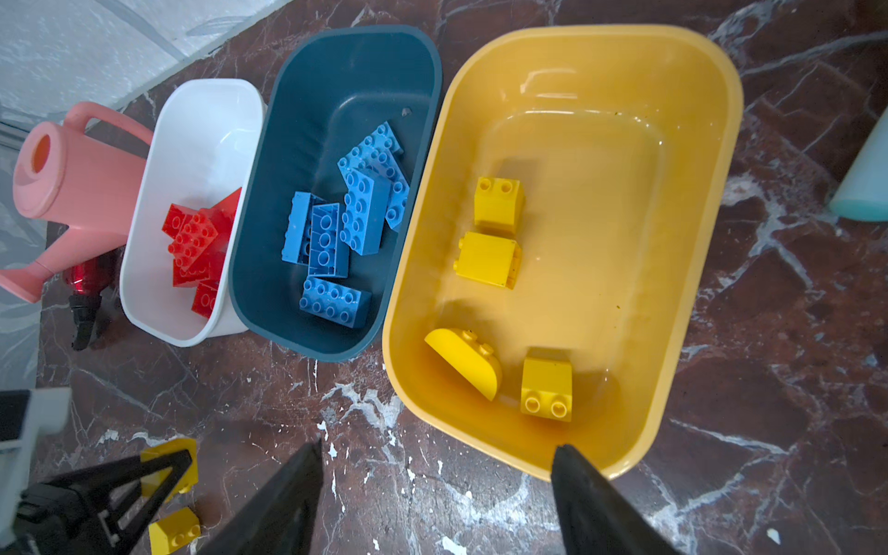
Getting the TCP in line with the teal container at [362, 77] takes six centimetres left and eleven centimetres up.
Aligning the TCP with the blue lego at [331, 301] requires a shift to the left.
Along the gripper's own axes, the yellow tub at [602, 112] is offset from the fingertips by thirteen centimetres right, nine centimetres up and twenty centimetres forward.
Relative to the end effector, the blue studded rectangular brick at [328, 251] falls on the left.
To be level with the teal container at [362, 77], the gripper must still advance twenty-eight centimetres.
The forward offset of the blue lego at [331, 301] from the gripper's fingertips along the gripper's pointing direction is nineteen centimetres.
The approach depth from the fingertips to the blue studded rectangular brick at [328, 251] is about twenty-one centimetres.
